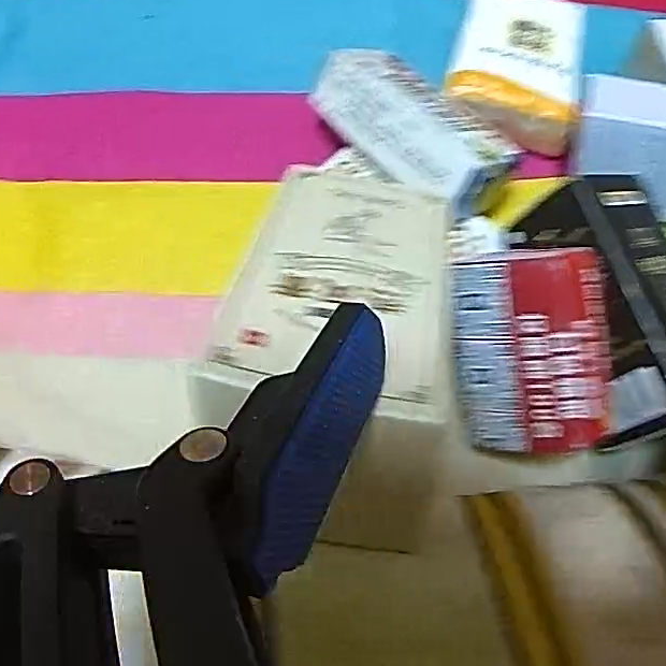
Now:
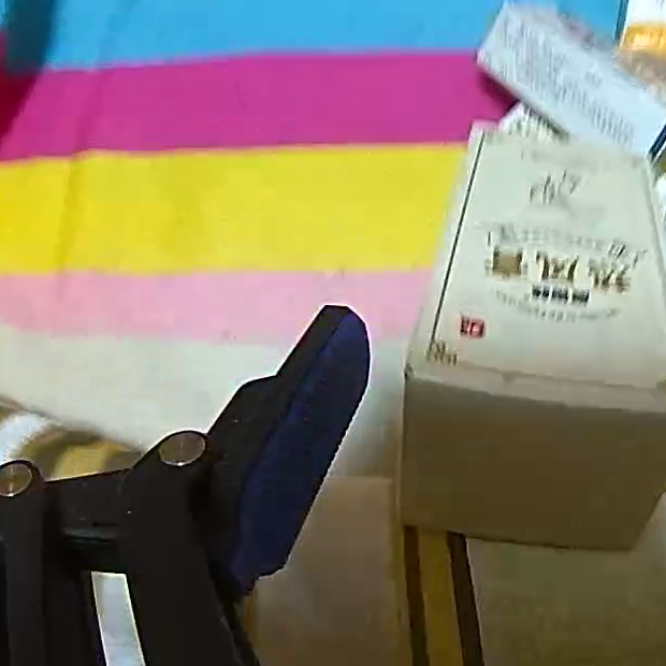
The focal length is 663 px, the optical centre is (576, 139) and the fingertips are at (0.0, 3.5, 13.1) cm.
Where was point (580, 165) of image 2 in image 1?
[380, 203]
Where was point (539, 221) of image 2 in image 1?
[330, 252]
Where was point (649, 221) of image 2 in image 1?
[437, 256]
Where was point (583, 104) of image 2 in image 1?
[400, 146]
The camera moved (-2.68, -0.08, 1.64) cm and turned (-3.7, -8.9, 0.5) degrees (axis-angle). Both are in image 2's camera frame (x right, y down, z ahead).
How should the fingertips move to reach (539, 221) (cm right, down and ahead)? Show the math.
In image 1: (330, 252)
Lens distortion: too large to triangulate
Depth: about 14.0 cm
Right of the camera = (x - centre x) * depth / focal length = (539 - 576) * 14.0 / 663 = -0.8 cm
Down from the camera = (y - centre y) * depth / focal length = (221 - 139) * 14.0 / 663 = 1.7 cm
Offset = (right, down, depth) - fingertips = (-0.8, 1.7, 14.0) - (0.0, 3.5, 13.1) = (-0.8, -1.8, 0.9) cm
Between the fingers? maybe
